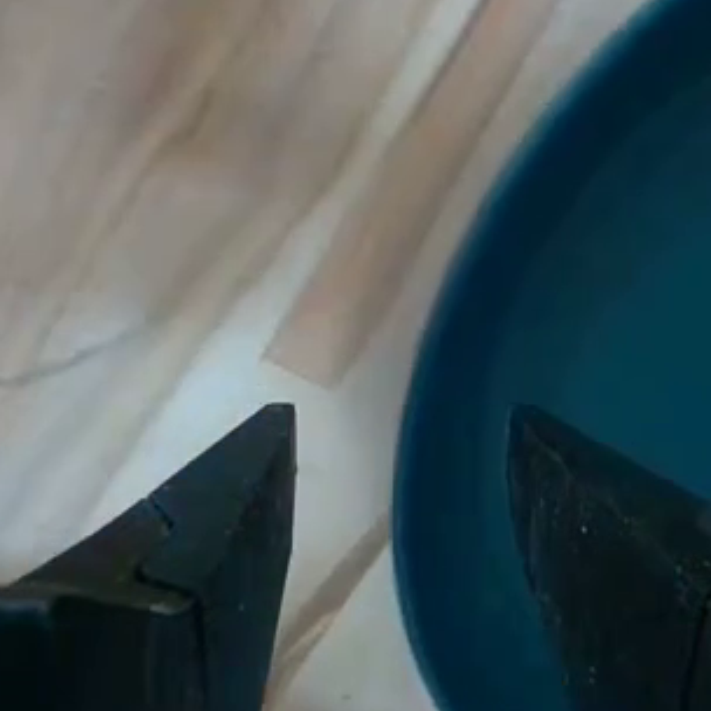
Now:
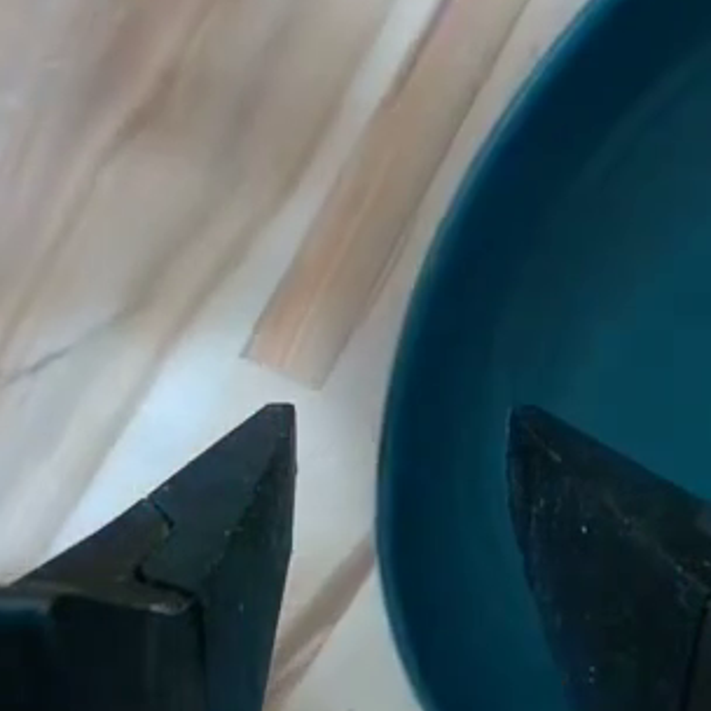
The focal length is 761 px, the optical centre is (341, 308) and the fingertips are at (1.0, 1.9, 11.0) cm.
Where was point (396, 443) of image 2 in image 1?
[411, 442]
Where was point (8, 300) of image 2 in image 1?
[48, 300]
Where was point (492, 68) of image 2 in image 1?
[502, 100]
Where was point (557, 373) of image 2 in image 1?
[564, 374]
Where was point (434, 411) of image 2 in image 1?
[444, 411]
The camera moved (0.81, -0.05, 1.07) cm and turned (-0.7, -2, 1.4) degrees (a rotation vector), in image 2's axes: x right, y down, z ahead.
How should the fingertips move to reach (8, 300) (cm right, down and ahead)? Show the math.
Same point in image 1: (48, 300)
Lens distortion: small
Without the rotation = (48, 300) rotated by (0.7, 2, -1.4) degrees = (78, 298)
Parallax in x = 78 - 8 = 70 px
Pixels from centre = 78 - 341 = -263 px
Depth = (focal length × move right - pixels from centre × move ahead) / parallax = (761 × 0.81 - (-263) × 1.07) / 70 = (616.41 - (-281.41)) / 70 = 897.82 / 70 = 12.8 cm
Right of the camera = (x - centre x) × depth / focal length = (8 - 341) × 12.8 / 761 = -5.6 cm
Down from the camera = (y - centre y) × depth / focal length = (300 - 308) × 12.8 / 761 = -0.1 cm
From the fingertips = (right, down, depth) - fingertips = (-5.6, -0.1, 12.8) - (1.0, 1.9, 11.0) = (-6.6, -2.0, 1.8) cm
Between the fingers? no
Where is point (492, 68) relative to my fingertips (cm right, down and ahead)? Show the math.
Same point in image 1: (502, 100)
Lens distortion: small
Without the rotation = (502, 100) rotated by (0.7, 2, -1.4) degrees = (525, 84)
Parallax in x = 525 - 492 = 33 px
Pixels from centre = 525 - 341 = 184 px
Depth = (focal length × move right - pixels from centre × move ahead) / parallax = (761 × 0.81 - 184 × 1.07) / 33 = (616.41 - 196.88) / 33 = 419.53 / 33 = 12.7 cm
Right of the camera = (x - centre x) × depth / focal length = (492 - 341) × 12.7 / 761 = 2.5 cm
Down from the camera = (y - centre y) × depth / focal length = (68 - 308) × 12.7 / 761 = -4.0 cm
From the fingertips = (right, down, depth) - fingertips = (2.5, -4.0, 12.7) - (1.0, 1.9, 11.0) = (1.5, -5.9, 1.7) cm
Between the fingers? no
